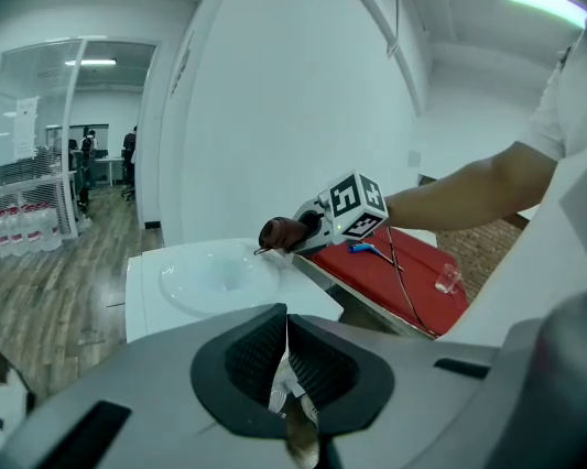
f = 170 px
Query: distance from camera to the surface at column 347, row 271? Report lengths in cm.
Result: Approximately 56.2 centimeters.
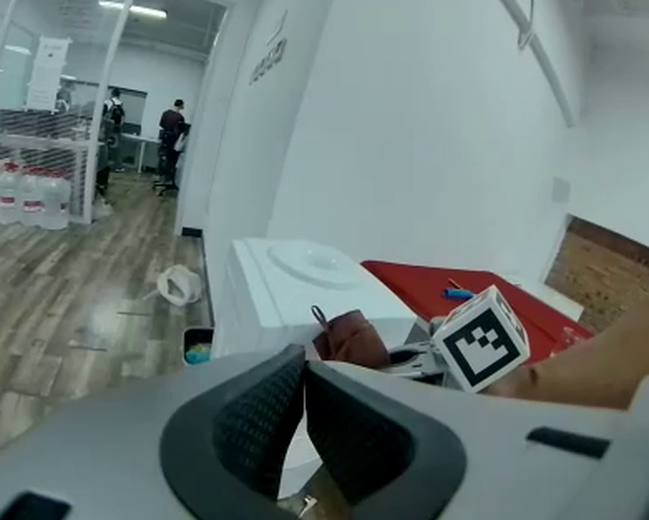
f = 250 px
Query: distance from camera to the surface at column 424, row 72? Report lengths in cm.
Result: Approximately 71.2 centimeters.
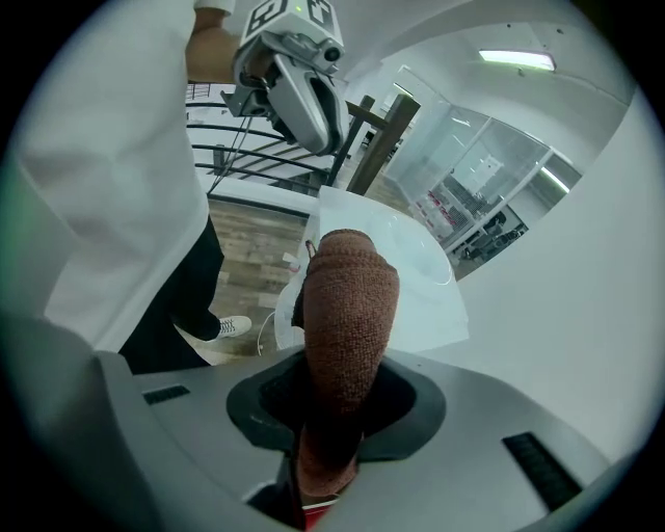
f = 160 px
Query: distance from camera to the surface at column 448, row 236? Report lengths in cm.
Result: Approximately 223.8 centimeters.
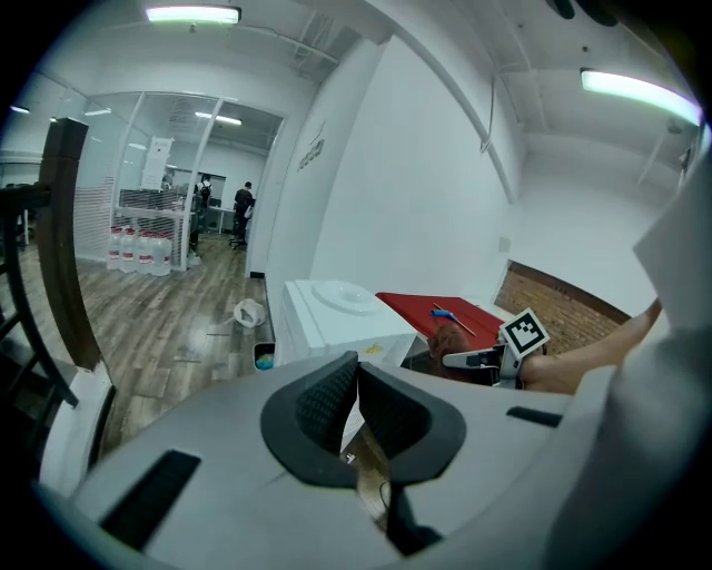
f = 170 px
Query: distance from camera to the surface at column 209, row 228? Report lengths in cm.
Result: Approximately 389.1 centimeters.
